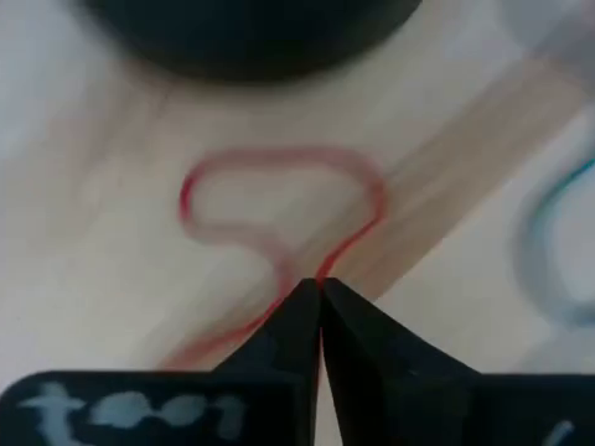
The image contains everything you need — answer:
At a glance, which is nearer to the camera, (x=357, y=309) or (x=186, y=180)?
(x=357, y=309)

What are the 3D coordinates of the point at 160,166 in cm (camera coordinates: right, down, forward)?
(-5.2, -2.1, 15.0)

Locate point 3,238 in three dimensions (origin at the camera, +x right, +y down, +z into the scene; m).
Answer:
(-0.114, 0.006, 0.151)

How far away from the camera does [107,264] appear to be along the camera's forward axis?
14.6 centimetres

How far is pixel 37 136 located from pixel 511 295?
0.185m

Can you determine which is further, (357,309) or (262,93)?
(262,93)

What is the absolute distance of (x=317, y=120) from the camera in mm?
148

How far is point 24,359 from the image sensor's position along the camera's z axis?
14.3cm

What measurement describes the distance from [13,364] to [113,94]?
0.356 ft

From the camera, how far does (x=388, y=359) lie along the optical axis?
0.063 meters

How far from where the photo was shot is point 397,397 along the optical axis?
0.054 m

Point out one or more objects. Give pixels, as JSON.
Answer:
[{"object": "red band", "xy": [278, 200]}]

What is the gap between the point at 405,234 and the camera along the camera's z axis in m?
0.138

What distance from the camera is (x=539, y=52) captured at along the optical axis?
0.475ft

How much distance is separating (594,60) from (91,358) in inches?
8.16

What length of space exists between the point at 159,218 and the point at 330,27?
0.289ft

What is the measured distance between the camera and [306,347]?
0.067m
